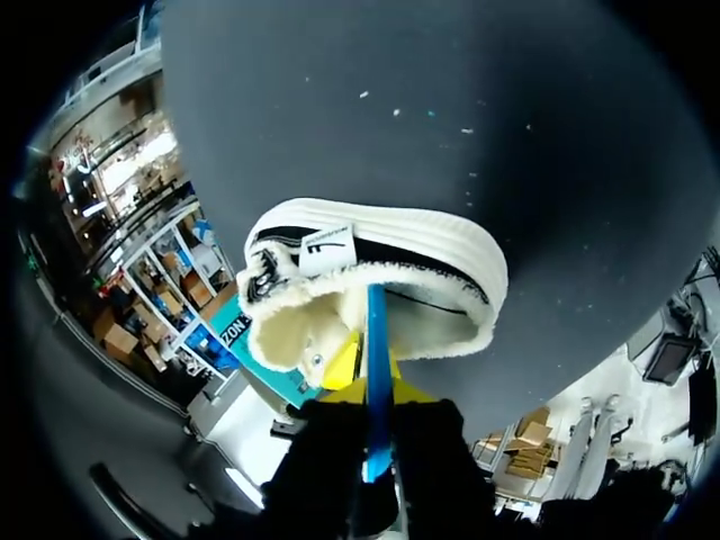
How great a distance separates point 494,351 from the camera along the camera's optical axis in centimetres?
18.5

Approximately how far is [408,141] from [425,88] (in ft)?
0.108

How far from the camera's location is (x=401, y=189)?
0.135 meters

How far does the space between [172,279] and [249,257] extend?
2838mm

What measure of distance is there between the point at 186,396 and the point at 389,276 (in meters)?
4.730

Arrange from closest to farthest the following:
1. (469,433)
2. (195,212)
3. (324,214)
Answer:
(324,214) → (469,433) → (195,212)

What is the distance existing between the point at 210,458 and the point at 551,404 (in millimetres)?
4739

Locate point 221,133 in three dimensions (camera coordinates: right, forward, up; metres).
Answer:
(-0.182, 0.189, 0.183)

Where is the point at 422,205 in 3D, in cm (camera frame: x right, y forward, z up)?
(2.9, 13.5, 5.0)

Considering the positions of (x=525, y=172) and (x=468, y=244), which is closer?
(x=525, y=172)

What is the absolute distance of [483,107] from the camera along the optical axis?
0.248 feet

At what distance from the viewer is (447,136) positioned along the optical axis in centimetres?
9.7

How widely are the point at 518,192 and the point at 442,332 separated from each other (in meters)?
0.091

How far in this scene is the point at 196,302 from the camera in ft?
7.689

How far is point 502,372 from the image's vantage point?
198 mm

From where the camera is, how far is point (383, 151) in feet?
0.403

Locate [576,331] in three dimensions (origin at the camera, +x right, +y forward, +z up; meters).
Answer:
(0.141, 0.119, -0.030)

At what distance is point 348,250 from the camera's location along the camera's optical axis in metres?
0.129

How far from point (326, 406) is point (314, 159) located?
0.532ft

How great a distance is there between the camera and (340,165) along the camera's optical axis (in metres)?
0.147

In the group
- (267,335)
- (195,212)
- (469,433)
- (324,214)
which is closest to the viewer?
(267,335)

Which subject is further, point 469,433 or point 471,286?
point 469,433
